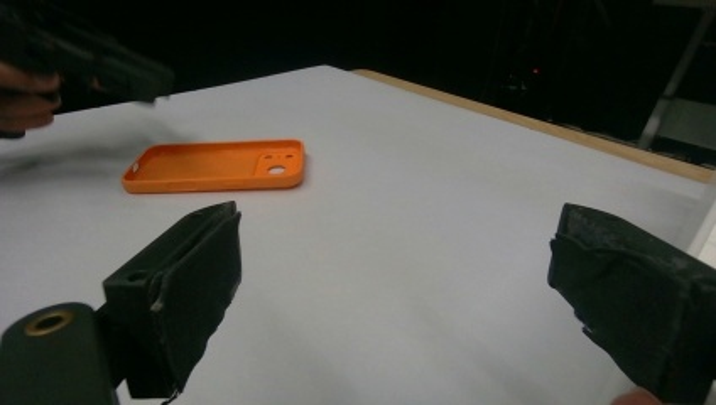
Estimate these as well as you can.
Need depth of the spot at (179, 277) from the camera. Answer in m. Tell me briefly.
The camera sees the spot at (179, 277) at a depth of 0.065 m.
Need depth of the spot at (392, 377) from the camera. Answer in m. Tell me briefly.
The camera sees the spot at (392, 377) at a depth of 0.179 m.
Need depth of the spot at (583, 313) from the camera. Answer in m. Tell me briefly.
The camera sees the spot at (583, 313) at a depth of 0.080 m.
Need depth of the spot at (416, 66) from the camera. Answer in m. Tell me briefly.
The camera sees the spot at (416, 66) at a depth of 1.568 m.
